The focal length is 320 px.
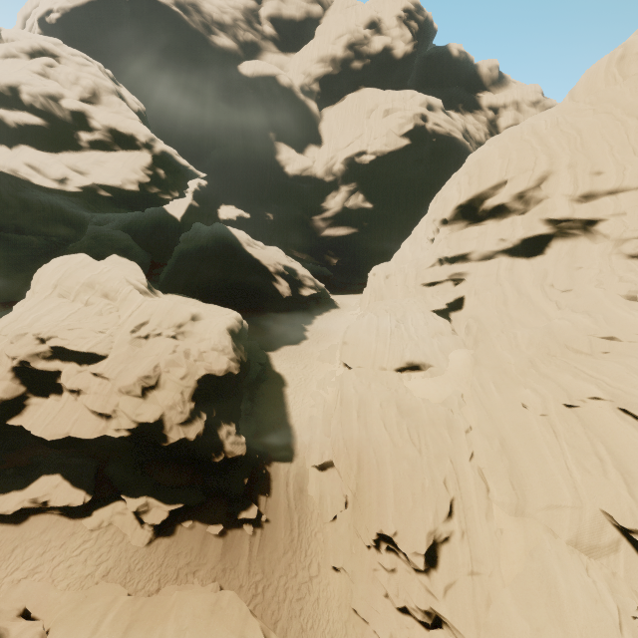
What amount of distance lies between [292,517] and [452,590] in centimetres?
822

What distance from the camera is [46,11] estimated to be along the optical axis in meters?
63.0

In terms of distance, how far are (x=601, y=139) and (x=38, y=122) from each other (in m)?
47.5

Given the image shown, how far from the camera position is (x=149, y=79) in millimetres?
68625

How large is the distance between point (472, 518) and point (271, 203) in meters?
65.5

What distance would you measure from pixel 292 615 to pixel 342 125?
79.9 metres

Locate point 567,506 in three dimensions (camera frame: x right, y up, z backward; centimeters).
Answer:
(1080, -816, -1385)

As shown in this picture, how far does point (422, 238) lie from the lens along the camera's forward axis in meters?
42.1

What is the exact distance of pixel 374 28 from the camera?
7688 cm

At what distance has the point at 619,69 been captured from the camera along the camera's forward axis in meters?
28.9

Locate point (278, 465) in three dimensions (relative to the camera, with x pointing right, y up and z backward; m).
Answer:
(-2.53, -9.16, -20.02)

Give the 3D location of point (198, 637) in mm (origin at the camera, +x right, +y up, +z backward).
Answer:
(-3483, -9236, -9250)

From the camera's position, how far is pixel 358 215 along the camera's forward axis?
70250 millimetres

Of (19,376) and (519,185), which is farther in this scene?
(519,185)

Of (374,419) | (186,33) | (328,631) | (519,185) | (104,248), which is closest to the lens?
(328,631)

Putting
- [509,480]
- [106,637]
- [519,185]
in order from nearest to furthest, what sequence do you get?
[106,637] < [509,480] < [519,185]

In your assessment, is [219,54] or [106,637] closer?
[106,637]

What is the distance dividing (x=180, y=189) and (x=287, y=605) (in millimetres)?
34591

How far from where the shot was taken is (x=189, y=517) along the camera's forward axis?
51.3ft

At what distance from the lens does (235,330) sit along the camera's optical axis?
81.3 ft

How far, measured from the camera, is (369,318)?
2859 centimetres

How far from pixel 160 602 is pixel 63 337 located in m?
13.4

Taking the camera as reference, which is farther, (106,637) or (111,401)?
(111,401)
